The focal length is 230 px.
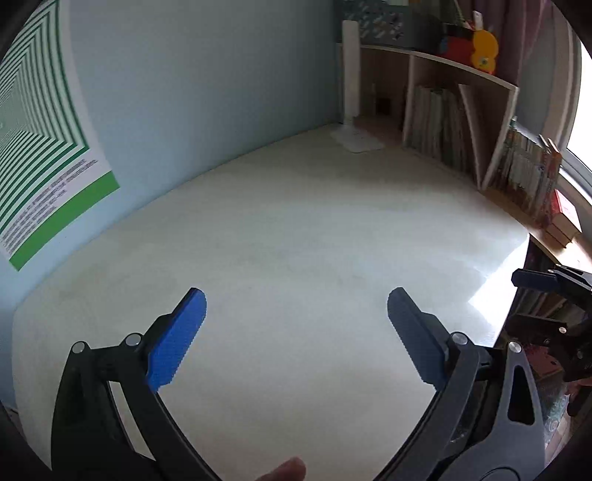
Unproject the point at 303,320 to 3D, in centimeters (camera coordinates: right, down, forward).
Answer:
(0.8, 11.1, 27.4)

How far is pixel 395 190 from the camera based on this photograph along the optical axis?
43.6 centimetres

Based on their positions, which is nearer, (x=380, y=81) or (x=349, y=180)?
(x=349, y=180)

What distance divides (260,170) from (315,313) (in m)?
0.374

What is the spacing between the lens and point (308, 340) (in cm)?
25.5

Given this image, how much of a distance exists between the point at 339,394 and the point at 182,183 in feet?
1.890

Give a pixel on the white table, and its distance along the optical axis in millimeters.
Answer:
(296, 241), 366 millimeters

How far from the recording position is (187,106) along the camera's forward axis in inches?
17.16

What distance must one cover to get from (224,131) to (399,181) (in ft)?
1.462

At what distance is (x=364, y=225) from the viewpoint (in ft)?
1.238

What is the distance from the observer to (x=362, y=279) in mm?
306

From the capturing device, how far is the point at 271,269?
33.3cm

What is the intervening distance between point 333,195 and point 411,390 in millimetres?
361

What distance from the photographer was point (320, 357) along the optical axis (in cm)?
23.8

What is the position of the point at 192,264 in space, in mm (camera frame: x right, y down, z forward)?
(-175, 54, 350)

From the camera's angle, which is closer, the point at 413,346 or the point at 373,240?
the point at 413,346

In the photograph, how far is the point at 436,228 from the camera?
35.6 cm

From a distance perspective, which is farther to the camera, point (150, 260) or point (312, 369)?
point (150, 260)
